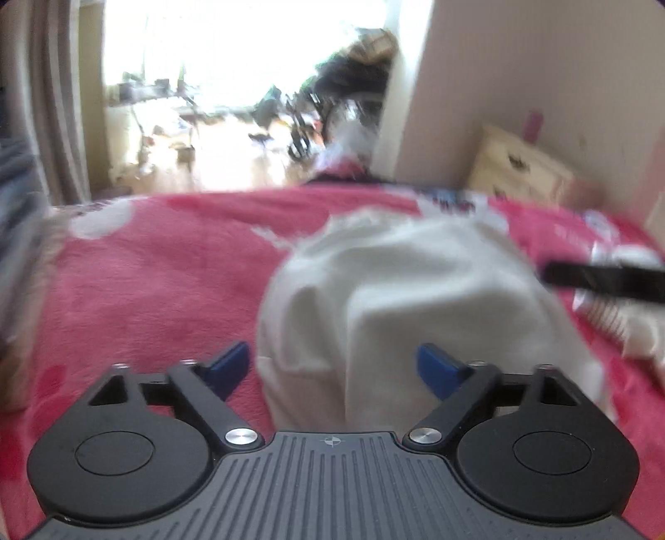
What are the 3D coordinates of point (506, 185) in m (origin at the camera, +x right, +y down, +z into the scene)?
(0.762, -0.397, 1.199)

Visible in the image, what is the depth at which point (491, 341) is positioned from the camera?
6.50 inches

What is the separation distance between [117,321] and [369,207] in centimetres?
35.7

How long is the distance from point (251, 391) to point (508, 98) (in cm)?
170.1

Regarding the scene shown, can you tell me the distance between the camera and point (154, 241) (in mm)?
321

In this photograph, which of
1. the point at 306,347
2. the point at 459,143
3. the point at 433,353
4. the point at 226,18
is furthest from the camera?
the point at 226,18

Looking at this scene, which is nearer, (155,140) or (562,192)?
(562,192)

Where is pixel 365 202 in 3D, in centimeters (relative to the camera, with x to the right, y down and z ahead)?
(4.7, -11.1, 47.2)

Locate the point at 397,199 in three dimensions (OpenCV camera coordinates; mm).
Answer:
(104, -124, 501)

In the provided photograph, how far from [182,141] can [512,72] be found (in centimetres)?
215.7

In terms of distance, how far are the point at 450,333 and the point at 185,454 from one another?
0.149 m

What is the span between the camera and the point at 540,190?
1030 millimetres

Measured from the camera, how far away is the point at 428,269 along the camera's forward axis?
19.7cm

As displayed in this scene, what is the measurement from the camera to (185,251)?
320 mm

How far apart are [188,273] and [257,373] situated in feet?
0.445

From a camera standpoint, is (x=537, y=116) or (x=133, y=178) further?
(x=133, y=178)

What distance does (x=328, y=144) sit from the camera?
1692 millimetres

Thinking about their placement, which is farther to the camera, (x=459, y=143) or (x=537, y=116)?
(x=459, y=143)

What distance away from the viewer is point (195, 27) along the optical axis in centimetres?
187.6

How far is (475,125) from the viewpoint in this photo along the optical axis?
52.32 inches

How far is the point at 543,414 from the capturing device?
6.2 centimetres

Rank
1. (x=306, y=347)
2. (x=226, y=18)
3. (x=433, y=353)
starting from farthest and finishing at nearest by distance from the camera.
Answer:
1. (x=226, y=18)
2. (x=306, y=347)
3. (x=433, y=353)

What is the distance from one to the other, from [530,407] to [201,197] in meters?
0.442
